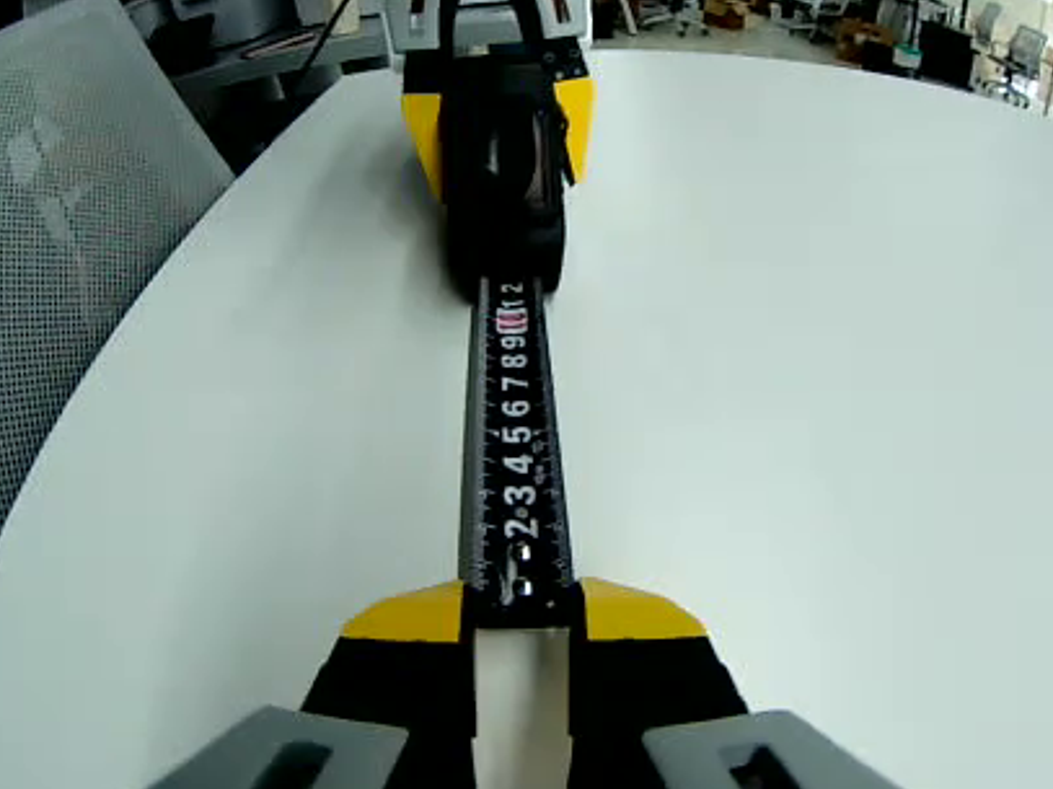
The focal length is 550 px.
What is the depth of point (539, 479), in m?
0.141
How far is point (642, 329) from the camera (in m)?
0.200
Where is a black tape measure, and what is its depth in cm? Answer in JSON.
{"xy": [523, 585], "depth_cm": 11.9}
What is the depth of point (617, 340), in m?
0.197
